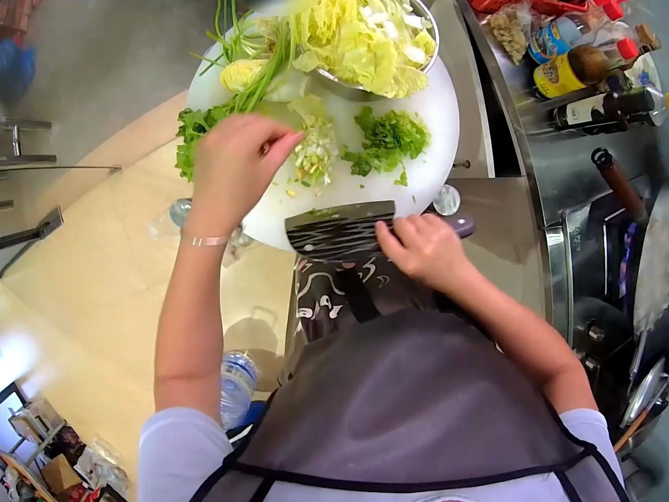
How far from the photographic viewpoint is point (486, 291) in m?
0.33

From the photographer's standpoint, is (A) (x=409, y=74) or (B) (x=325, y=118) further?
(B) (x=325, y=118)

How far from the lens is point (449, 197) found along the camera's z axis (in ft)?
1.56

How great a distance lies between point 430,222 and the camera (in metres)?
0.34

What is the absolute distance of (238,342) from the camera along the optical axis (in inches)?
52.78

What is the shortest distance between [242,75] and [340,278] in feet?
1.15

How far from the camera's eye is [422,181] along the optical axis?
434mm

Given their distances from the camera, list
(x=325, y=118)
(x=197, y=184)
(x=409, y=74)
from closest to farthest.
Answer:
(x=197, y=184) < (x=409, y=74) < (x=325, y=118)

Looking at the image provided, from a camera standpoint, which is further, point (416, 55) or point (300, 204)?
point (300, 204)

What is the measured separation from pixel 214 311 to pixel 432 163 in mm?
358

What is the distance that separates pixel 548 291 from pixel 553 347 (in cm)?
28.9

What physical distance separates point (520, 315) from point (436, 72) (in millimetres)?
365

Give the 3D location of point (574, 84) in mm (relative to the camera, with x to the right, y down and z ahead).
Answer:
(389, -274, 324)

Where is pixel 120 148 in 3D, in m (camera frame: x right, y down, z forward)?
(-0.960, -0.470, 1.069)

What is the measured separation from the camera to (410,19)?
291 millimetres

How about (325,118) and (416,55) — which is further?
(325,118)

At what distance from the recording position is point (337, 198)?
1.425 ft

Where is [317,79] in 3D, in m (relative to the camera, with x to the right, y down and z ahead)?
(-0.024, -0.244, 0.387)

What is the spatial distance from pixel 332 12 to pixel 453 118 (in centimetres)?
24.2

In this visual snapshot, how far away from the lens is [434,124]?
0.41m

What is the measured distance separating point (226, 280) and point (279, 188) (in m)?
0.89

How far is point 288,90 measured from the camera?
0.36 m

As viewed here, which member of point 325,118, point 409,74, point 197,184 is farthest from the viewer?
point 325,118
